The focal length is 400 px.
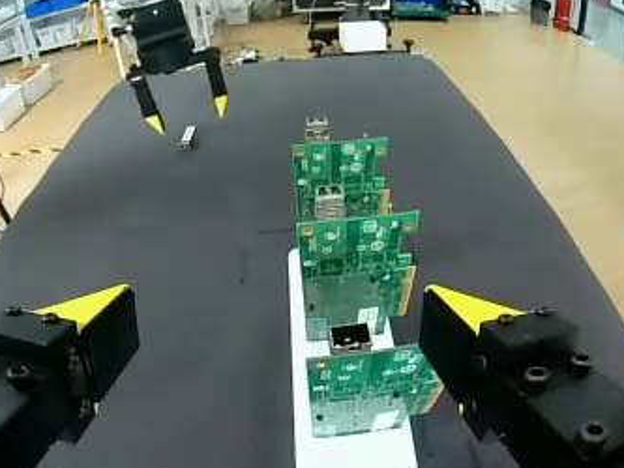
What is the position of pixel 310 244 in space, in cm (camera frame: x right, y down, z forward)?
(-0.1, 0.6, 21.2)

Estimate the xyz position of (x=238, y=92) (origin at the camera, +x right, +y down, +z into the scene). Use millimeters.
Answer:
(-129, -246, 657)

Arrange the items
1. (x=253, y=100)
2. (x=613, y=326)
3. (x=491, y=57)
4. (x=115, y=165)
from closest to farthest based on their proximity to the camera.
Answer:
(x=613, y=326) < (x=115, y=165) < (x=253, y=100) < (x=491, y=57)

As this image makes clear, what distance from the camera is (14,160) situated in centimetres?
197.0

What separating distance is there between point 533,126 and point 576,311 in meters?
1.978

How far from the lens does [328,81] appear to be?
0.665 metres

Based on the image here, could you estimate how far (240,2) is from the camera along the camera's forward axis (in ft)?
11.741

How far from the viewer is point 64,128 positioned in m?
2.200

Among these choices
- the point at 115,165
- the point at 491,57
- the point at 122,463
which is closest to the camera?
the point at 122,463

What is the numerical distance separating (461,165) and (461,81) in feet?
7.215

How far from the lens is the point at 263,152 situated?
51.6 centimetres

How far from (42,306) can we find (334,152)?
0.327 metres

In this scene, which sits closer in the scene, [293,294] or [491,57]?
[293,294]

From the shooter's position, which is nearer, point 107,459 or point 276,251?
point 107,459

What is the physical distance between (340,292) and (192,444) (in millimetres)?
157

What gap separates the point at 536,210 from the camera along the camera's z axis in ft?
1.307

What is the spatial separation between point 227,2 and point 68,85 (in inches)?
74.43

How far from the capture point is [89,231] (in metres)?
0.415

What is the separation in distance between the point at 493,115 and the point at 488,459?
2138mm

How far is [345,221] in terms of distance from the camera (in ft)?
0.664

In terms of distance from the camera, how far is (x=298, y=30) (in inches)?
125.91

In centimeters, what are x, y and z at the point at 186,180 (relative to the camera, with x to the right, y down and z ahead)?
(-15.8, -6.4, 48.0)
